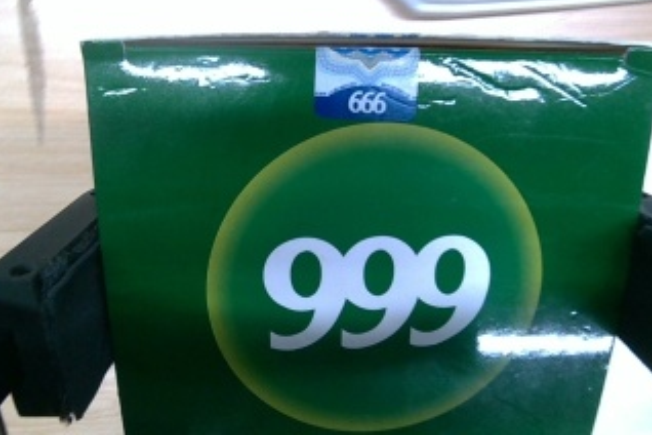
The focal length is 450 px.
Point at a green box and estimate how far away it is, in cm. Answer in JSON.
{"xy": [370, 191], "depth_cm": 6.9}
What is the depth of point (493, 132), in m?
0.068
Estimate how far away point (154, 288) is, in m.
0.072
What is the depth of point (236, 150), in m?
0.067
